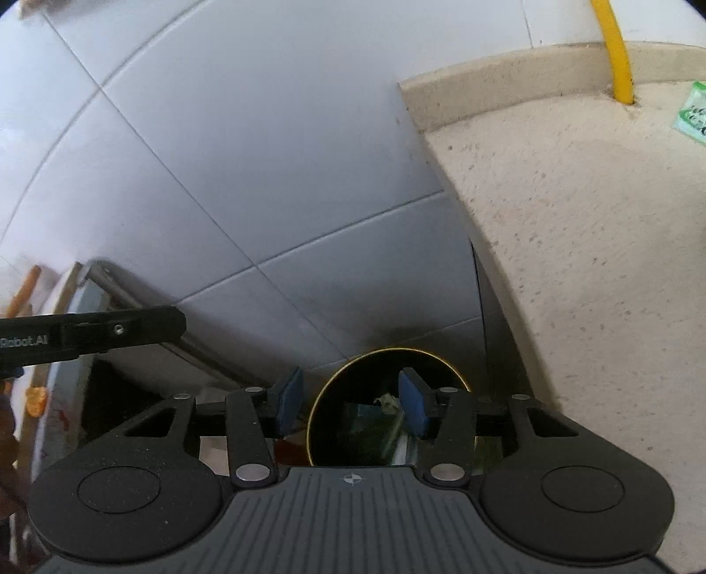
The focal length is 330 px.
Prompt: How big is the depth gap between the spot at (x=90, y=207) and the spot at (x=604, y=213)?
Response: Around 4.7 inches

Prompt: closer to camera: the spot at (x=156, y=292) or the spot at (x=295, y=98)?
Response: The spot at (x=295, y=98)

Prompt: distance from camera to the spot at (x=572, y=113)?
Response: Around 7.0 inches

Prompt: What's farther from the viewpoint: the spot at (x=116, y=253) or the spot at (x=191, y=352)?
Response: The spot at (x=191, y=352)

Prompt: how far away is the spot at (x=572, y=113) from the spot at (x=604, y=213)
Response: Around 4.4 inches

